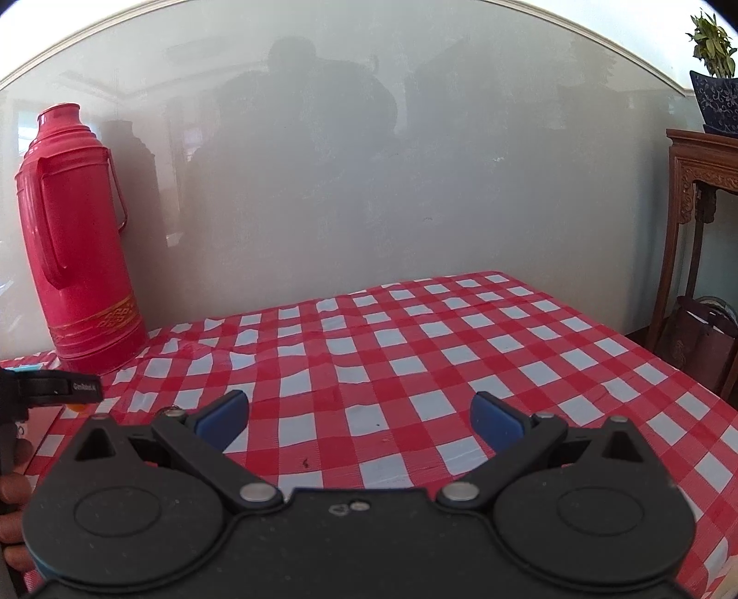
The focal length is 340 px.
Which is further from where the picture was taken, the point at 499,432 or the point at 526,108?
the point at 526,108

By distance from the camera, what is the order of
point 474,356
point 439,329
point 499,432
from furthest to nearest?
point 439,329
point 474,356
point 499,432

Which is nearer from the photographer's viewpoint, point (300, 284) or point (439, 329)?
point (439, 329)

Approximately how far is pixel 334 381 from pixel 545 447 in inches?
10.01

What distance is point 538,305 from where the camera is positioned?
42.3 cm

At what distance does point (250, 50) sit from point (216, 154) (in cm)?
17.2

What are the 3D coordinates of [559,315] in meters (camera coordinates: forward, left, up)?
(0.390, -0.256, -0.004)

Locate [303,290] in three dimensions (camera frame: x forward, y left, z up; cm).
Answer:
(53.0, 9.0, 3.3)

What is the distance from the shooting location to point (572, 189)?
0.578 m

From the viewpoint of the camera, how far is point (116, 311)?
1.182 feet

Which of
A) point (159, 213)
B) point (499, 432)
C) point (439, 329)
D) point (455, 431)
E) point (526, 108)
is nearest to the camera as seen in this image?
point (499, 432)

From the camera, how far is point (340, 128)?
0.457 metres

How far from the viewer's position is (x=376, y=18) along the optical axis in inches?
15.59

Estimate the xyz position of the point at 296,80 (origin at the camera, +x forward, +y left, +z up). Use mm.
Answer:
(415, 94, 340)

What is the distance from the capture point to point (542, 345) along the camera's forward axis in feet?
1.088

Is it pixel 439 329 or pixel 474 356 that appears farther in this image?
pixel 439 329

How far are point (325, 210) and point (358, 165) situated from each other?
0.278 feet

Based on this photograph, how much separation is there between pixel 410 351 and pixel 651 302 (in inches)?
36.86

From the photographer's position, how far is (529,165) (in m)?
0.540

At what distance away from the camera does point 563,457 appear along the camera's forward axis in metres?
0.075

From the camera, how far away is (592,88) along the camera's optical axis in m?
0.505

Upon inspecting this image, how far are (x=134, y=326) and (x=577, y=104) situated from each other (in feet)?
2.942

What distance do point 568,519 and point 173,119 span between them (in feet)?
1.859
